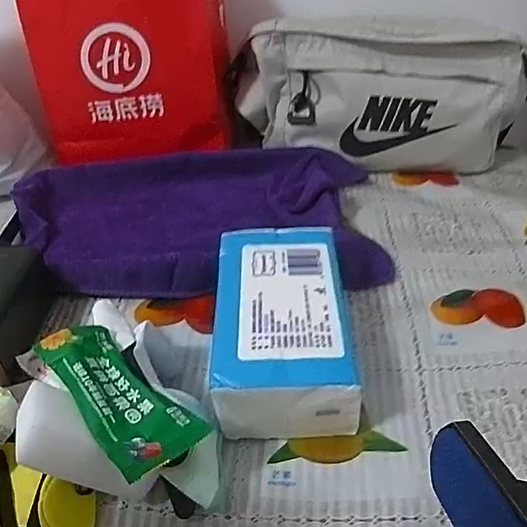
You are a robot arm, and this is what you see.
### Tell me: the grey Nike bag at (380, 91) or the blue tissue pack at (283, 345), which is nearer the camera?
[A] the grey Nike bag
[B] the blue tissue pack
[B]

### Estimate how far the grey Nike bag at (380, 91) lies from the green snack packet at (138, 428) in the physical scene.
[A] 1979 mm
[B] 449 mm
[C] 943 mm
[B]

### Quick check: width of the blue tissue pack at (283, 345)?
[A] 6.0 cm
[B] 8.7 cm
[B]

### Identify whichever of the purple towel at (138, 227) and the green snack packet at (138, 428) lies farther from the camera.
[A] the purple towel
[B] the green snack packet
[A]

